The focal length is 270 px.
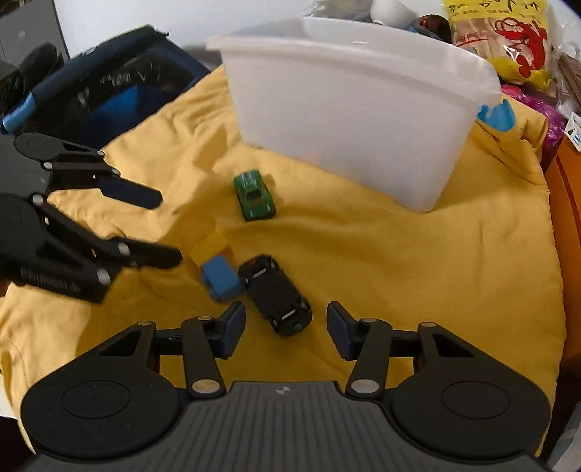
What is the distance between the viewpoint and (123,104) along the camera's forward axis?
53.4 cm

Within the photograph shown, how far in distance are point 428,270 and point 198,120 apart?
1.183 ft

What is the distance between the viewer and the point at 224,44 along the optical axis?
0.201 meters

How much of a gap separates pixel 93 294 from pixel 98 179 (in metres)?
0.104

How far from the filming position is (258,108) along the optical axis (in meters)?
0.261

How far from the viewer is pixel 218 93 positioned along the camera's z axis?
0.401 m

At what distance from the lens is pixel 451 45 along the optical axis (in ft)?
0.687

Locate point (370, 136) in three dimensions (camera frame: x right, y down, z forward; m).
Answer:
(0.070, -0.092, 0.211)

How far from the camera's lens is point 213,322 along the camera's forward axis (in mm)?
97

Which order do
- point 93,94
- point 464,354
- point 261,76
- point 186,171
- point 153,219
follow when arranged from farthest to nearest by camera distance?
1. point 93,94
2. point 186,171
3. point 153,219
4. point 261,76
5. point 464,354

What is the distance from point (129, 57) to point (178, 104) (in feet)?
1.010

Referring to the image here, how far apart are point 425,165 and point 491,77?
110 mm

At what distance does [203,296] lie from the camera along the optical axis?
7.83 inches

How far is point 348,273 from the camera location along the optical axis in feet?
0.670

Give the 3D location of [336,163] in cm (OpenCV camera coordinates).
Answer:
(4.8, -8.1, 25.9)

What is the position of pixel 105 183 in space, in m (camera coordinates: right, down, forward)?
(-0.141, -0.047, 0.171)

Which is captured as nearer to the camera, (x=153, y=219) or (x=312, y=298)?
(x=312, y=298)

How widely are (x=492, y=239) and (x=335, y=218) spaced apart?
161 millimetres

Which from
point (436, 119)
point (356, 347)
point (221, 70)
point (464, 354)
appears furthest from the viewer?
point (221, 70)

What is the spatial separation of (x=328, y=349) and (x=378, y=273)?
0.237ft

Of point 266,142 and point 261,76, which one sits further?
point 266,142

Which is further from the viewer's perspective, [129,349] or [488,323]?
[488,323]

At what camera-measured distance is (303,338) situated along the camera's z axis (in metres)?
0.176
